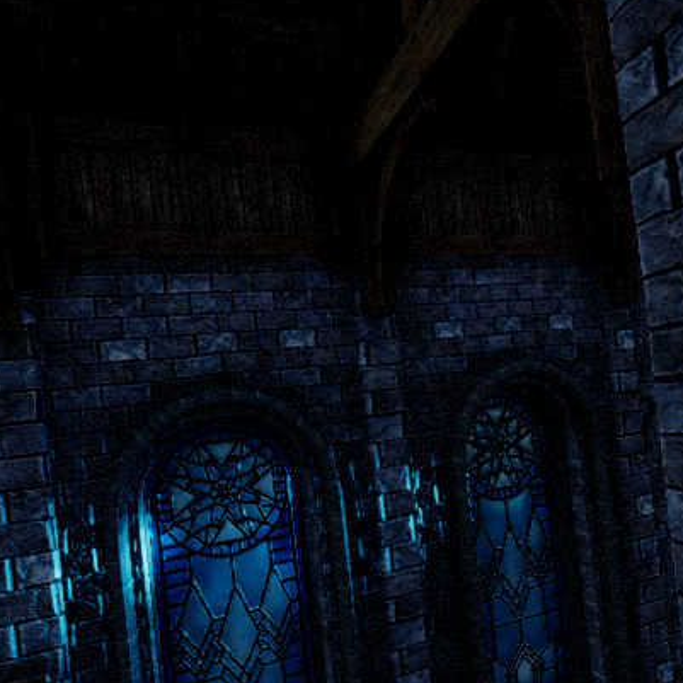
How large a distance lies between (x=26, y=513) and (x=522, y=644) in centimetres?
507

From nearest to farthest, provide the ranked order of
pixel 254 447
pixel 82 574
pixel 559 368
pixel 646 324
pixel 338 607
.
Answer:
pixel 82 574 → pixel 338 607 → pixel 254 447 → pixel 559 368 → pixel 646 324

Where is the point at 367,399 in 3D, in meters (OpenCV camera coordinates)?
(0.25, 0.56, 5.10)

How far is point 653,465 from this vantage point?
19.9 ft

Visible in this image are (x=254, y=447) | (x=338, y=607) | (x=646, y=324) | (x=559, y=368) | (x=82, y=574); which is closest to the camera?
(x=82, y=574)

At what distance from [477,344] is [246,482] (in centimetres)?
269

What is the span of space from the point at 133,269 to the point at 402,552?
3449mm

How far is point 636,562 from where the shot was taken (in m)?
5.74

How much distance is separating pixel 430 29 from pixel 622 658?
6.14 metres

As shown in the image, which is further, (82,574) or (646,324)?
(646,324)

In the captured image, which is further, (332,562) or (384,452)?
(384,452)

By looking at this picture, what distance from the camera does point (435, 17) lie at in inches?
140

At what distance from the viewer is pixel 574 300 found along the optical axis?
605cm

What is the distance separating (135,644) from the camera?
418 centimetres

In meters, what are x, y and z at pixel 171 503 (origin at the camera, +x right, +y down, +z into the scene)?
(-1.50, 1.47, 4.94)

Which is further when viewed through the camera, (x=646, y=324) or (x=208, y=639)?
(x=646, y=324)

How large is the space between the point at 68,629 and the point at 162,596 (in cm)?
77

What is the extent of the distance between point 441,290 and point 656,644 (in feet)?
15.6

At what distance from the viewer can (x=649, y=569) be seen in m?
5.78

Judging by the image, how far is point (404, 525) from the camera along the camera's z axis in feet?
16.5

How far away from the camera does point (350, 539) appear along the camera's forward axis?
4935 mm

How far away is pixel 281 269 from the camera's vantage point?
201 inches

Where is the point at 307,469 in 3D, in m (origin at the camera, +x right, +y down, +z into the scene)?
(-0.29, 1.16, 4.87)
